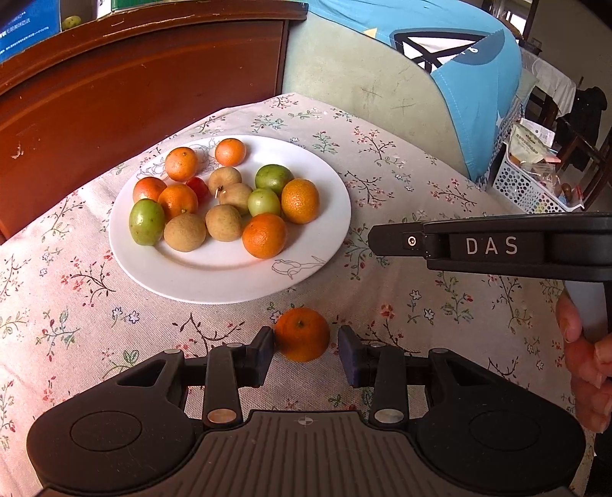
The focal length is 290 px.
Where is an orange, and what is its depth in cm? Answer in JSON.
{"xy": [300, 332], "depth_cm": 14.2}
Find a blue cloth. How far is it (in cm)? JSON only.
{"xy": [477, 83], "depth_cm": 22.7}
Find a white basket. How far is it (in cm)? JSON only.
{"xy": [513, 182], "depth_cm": 90.9}
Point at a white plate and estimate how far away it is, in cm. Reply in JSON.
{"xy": [217, 273], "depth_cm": 18.4}
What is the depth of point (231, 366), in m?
0.084
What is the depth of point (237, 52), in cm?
28.6
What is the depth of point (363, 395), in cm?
15.4
